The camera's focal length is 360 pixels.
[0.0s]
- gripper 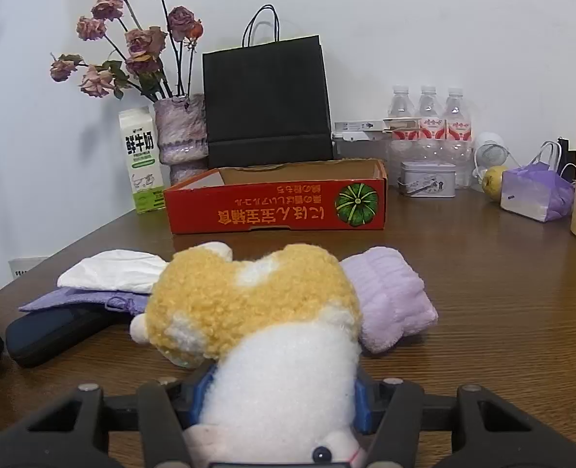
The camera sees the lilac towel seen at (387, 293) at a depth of 9.0 inches.
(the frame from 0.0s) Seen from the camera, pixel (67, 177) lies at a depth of 37.6 inches.
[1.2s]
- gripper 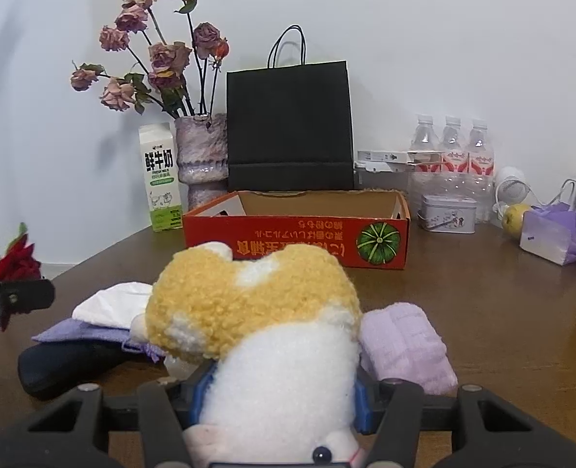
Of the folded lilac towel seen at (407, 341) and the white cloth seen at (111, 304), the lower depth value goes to the folded lilac towel.
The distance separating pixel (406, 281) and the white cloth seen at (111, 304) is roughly 13.5 inches.
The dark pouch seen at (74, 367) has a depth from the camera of 9.8 inches.
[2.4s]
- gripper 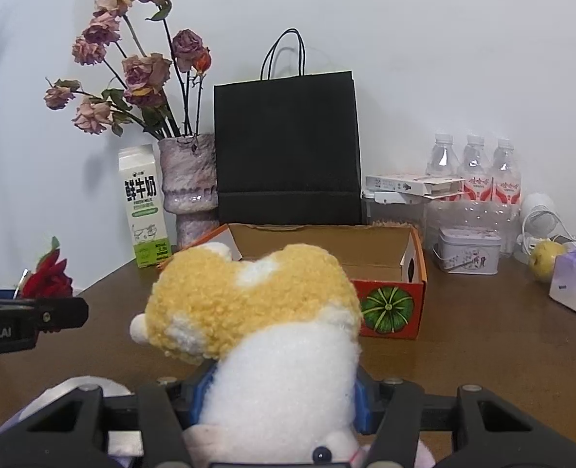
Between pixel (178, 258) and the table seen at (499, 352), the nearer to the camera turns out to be pixel (178, 258).
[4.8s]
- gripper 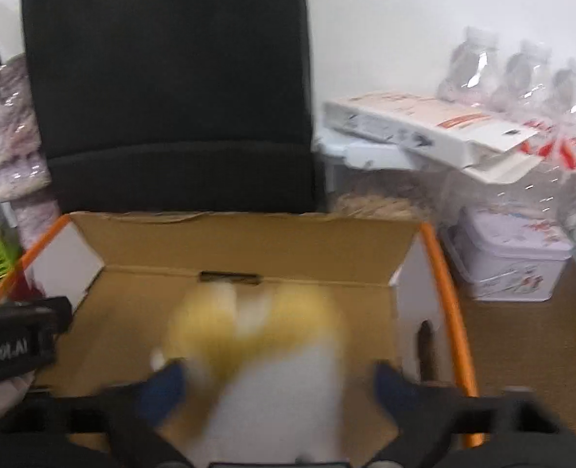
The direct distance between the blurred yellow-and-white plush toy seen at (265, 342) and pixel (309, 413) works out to 2.7 inches.
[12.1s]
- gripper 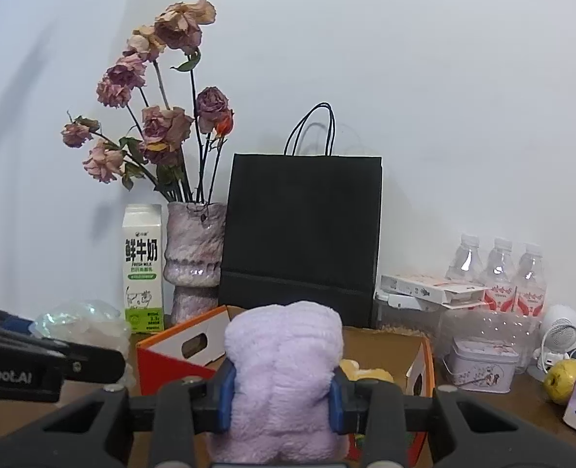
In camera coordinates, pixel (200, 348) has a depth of 19.4 inches.
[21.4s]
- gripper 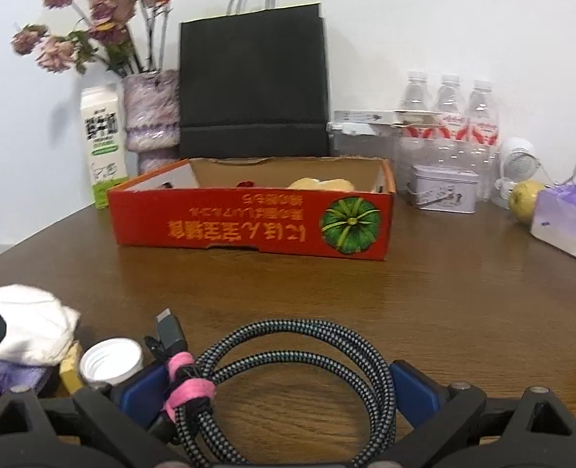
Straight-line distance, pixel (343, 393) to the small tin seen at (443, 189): 16.6 inches.
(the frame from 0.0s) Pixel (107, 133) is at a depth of 35.0 inches.
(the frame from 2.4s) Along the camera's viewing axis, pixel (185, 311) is 5.3 inches out.
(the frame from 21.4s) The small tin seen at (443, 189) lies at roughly 20.5 inches from the camera.
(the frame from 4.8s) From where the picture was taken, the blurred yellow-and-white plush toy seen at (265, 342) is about 10.4 inches away.
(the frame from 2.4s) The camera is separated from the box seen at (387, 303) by 14.6 inches.
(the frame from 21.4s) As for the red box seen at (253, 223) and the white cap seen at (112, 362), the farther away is the red box.
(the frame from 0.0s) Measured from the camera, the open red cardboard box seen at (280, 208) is 19.8 inches away.
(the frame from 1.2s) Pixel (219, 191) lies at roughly 30.6 inches from the camera.
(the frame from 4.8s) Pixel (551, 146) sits 11.2 inches from the camera.
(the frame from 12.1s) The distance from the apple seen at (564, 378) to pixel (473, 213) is 12.5 inches.
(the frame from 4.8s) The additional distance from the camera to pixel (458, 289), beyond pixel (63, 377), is 2.6 inches.
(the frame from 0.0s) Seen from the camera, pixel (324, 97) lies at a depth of 26.0 inches.
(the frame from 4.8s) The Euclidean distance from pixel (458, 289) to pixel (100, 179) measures 13.4 inches.
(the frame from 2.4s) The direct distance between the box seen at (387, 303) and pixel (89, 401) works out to 13.4 inches.
